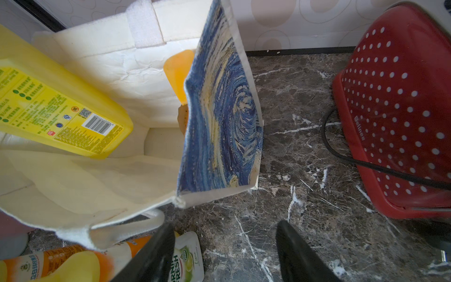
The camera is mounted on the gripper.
To reach the red polka-dot toaster at (x=390, y=109), the hand has to go right.
The forward offset of the red polka-dot toaster at (x=390, y=109) from the gripper's fingertips along the tool axis is 5.6 inches.
From the wrist cam's viewpoint, getting the tool on the red polka-dot toaster at (x=390, y=109) means going up.
